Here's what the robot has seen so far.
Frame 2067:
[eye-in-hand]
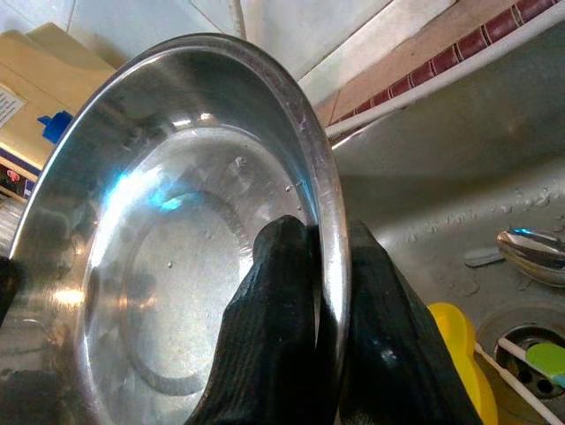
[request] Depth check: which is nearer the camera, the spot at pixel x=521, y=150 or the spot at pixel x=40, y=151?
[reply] spot at pixel x=521, y=150
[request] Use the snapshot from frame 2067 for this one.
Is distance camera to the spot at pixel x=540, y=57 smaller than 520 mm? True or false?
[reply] True.
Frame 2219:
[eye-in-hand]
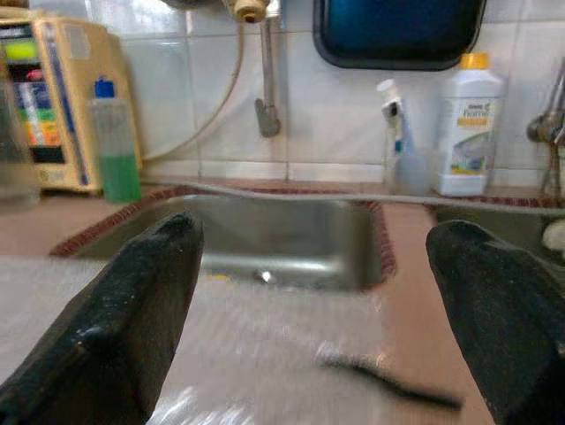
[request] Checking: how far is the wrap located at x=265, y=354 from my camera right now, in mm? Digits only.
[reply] 247
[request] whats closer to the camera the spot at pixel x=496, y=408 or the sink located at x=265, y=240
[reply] spot at pixel x=496, y=408
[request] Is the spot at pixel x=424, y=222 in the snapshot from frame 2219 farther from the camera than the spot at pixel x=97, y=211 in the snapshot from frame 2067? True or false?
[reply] True.
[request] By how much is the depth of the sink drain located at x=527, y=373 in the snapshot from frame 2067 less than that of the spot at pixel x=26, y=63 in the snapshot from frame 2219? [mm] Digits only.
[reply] 290
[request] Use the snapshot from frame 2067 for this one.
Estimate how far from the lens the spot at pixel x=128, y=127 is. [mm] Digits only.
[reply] 164
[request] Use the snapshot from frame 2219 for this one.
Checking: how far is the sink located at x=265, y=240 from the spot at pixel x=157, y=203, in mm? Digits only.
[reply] 212
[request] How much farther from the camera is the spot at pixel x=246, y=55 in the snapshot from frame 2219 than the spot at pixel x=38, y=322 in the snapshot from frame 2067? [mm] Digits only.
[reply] 498
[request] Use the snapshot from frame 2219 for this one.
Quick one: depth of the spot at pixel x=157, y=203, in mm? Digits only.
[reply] 652
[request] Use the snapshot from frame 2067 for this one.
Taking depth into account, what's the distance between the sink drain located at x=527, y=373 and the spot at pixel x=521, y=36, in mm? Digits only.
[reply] 234
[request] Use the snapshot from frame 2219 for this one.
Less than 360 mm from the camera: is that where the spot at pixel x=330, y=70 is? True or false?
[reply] False.
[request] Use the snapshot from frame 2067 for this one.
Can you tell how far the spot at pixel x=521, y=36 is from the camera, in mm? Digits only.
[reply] 214
